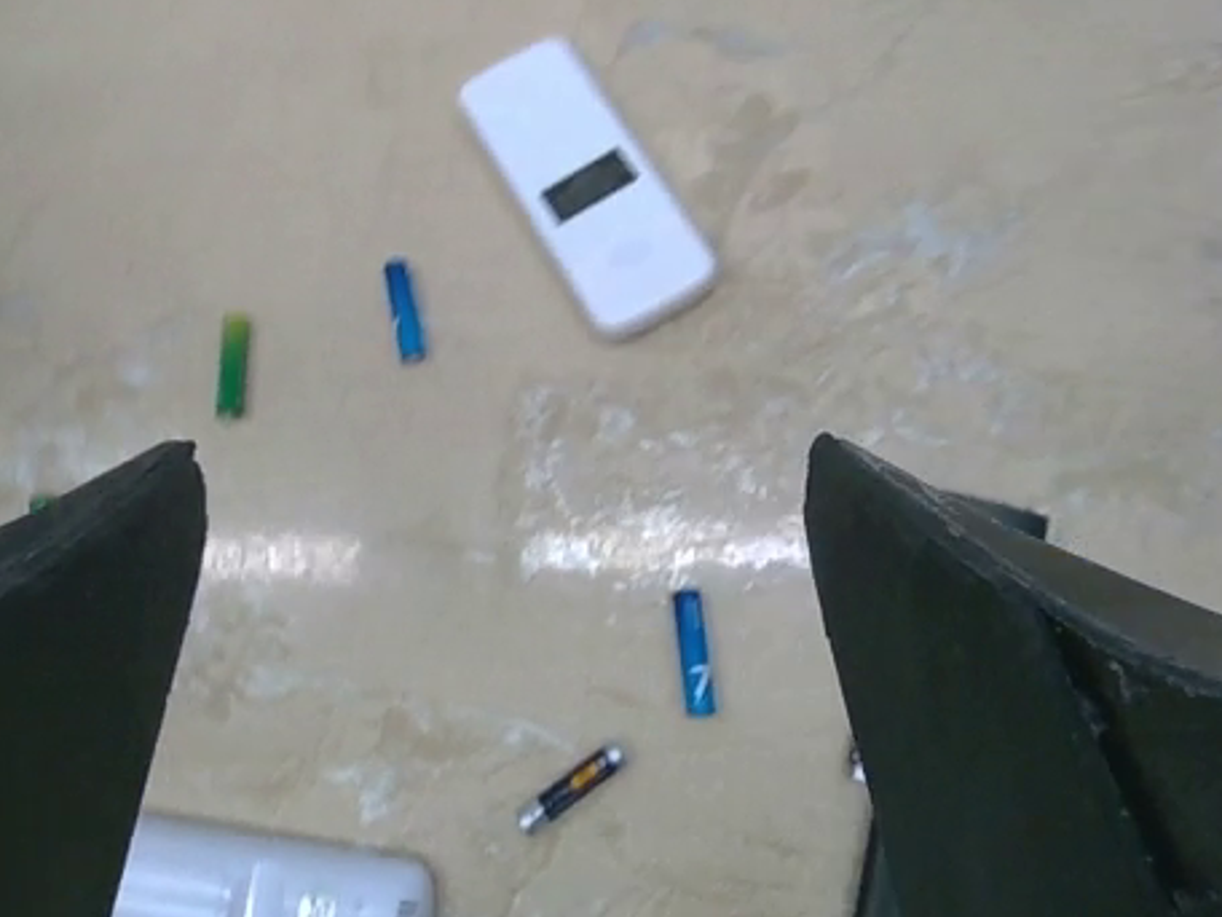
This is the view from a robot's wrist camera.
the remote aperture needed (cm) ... 5
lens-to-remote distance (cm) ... 42
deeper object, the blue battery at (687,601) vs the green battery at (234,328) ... green battery
